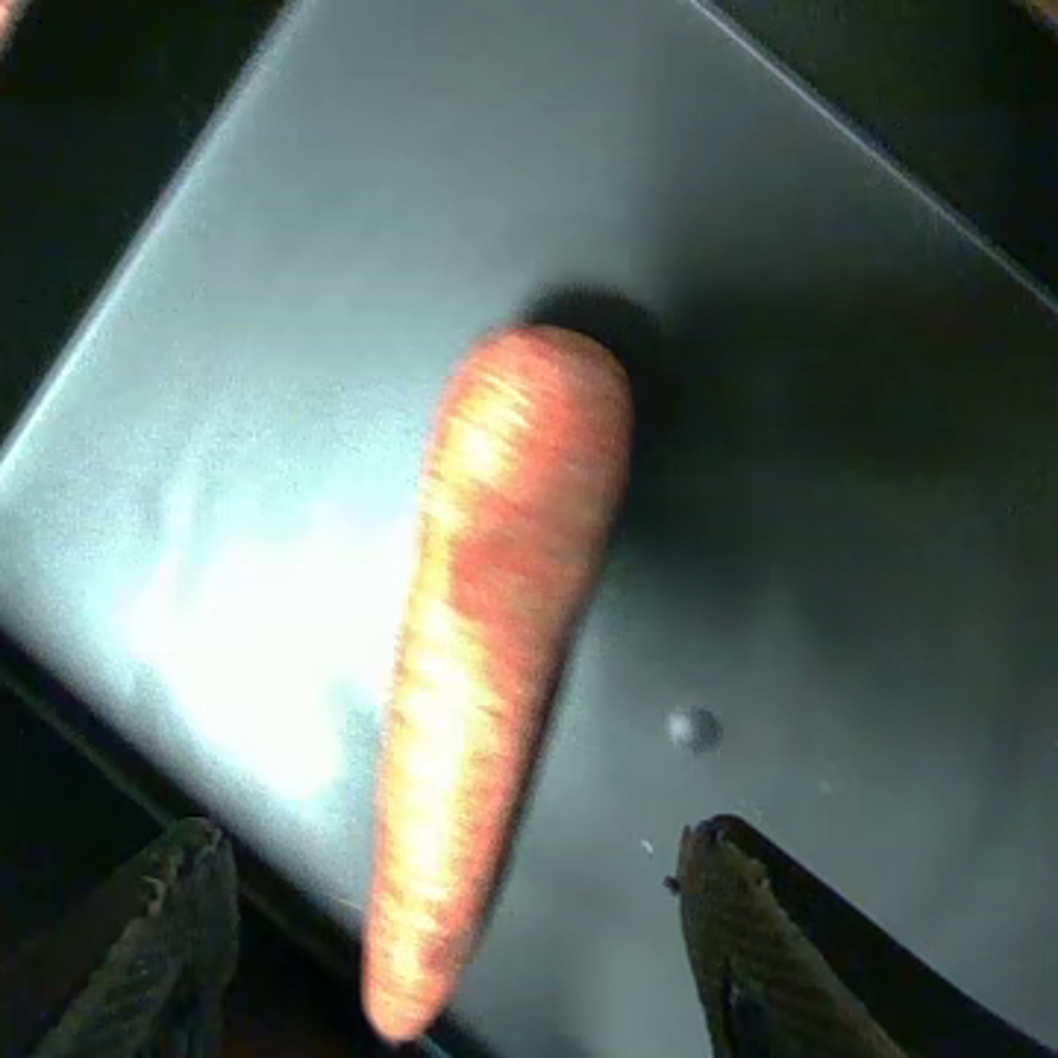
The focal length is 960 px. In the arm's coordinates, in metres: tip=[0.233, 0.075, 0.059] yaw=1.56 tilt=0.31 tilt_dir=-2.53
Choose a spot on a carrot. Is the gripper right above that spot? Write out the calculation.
Carrot: pixel (530, 445)
Spot straight below the gripper: (496, 710)
Offset right in the picture ≈ 0.004 m
Offset up in the picture ≈ 0.039 m
Picture right, in the arm's axes = (cos(yaw), sin(yaw)) = (cos(1.56), sin(1.56)) = (0.011, 1.000)
Picture up, in the arm's axes = (-sin(yaw), cos(yaw)) = (-1.000, 0.011)
Move = offset right × picture right + offset up × picture up = 0.004 × (0.011, 1.000) + 0.039 × (-1.000, 0.011) = (-0.039, 0.004) m
New position = tip + move = (0.233, 0.075) + (-0.039, 0.004) = (0.194, 0.079) m
Length of the move = √((-0.039)² + 0.004²) = 0.039 m
Lined up (within 0.02 m)? 0.039 ≥ 0.02, so no
